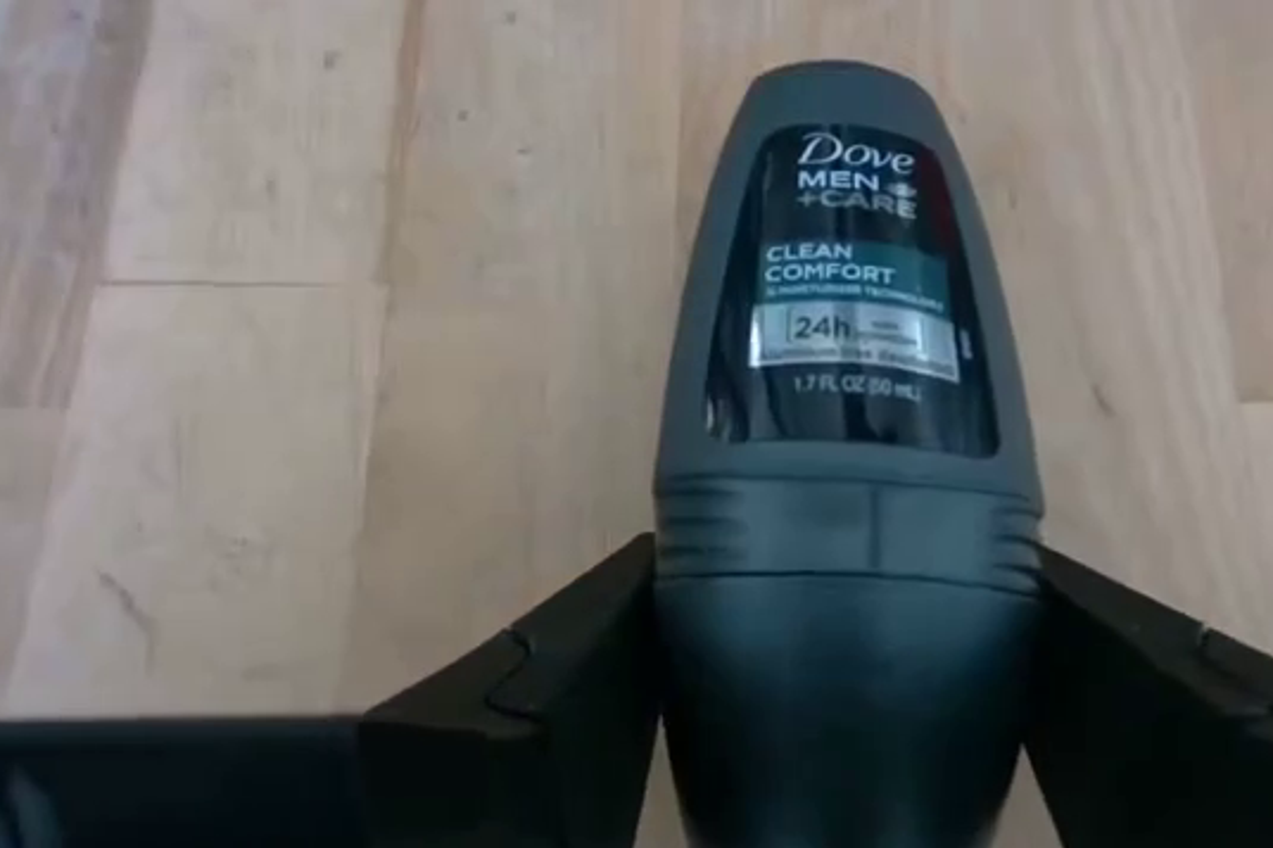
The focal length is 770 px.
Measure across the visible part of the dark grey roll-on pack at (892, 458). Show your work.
True size ≈ 4.3 cm
Endpoints: (659, 458), (1034, 458)
Size in the image = 1034 − 659 = 375 px
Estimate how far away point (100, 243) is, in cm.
12.8
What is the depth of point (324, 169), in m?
0.132
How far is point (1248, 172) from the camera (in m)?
0.136
